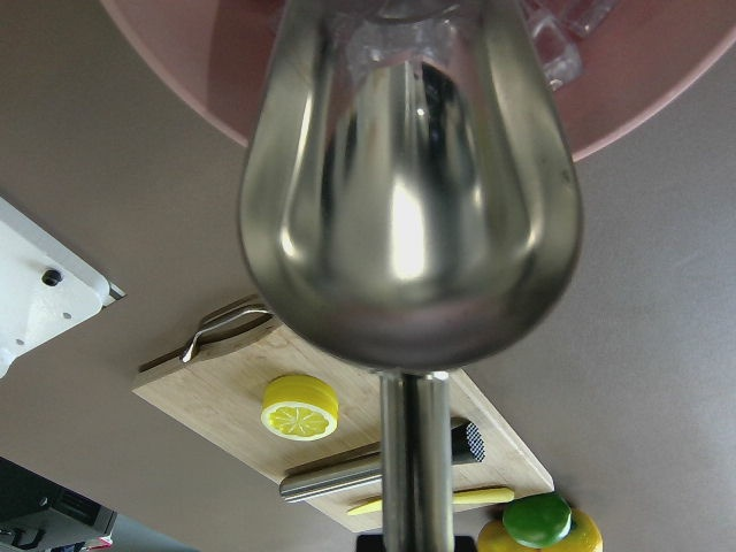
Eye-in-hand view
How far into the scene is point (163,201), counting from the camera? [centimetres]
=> 32.1 centimetres.
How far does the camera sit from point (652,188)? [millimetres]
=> 297 millimetres.
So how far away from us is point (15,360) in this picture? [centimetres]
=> 43.9 centimetres.
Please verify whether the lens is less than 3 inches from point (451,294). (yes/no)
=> No.
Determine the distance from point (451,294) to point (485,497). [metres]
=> 0.461 metres.
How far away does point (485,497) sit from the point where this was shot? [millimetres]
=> 519 millimetres.
